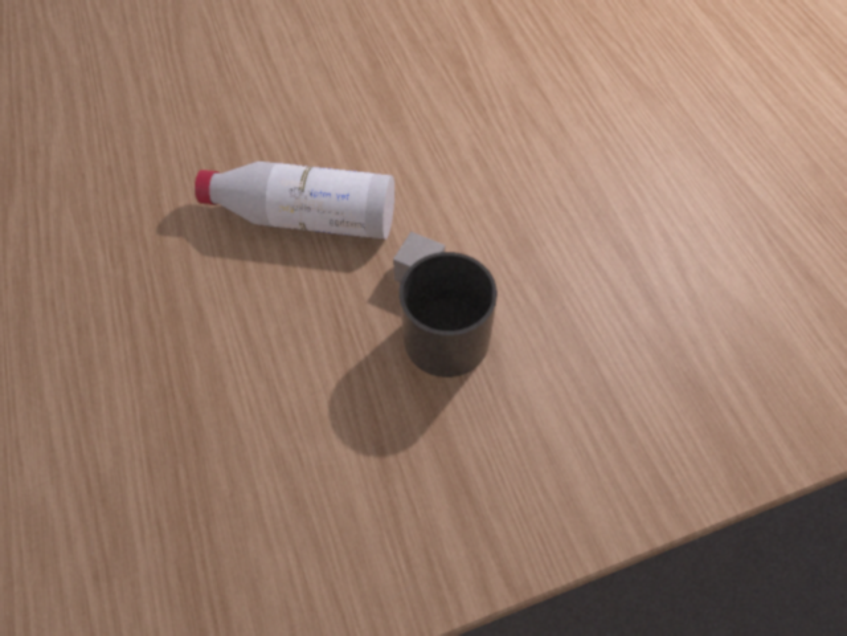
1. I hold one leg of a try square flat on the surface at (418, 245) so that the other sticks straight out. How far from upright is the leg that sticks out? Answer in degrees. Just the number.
0
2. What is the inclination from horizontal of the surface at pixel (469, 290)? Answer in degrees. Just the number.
89
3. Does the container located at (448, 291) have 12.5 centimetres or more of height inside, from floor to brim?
No.
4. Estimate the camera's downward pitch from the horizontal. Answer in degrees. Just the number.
60
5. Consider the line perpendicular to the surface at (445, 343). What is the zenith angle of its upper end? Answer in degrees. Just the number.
90
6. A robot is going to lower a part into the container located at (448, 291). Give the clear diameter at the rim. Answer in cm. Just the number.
6.5
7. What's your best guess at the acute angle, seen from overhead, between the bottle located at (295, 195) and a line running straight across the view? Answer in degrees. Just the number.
9
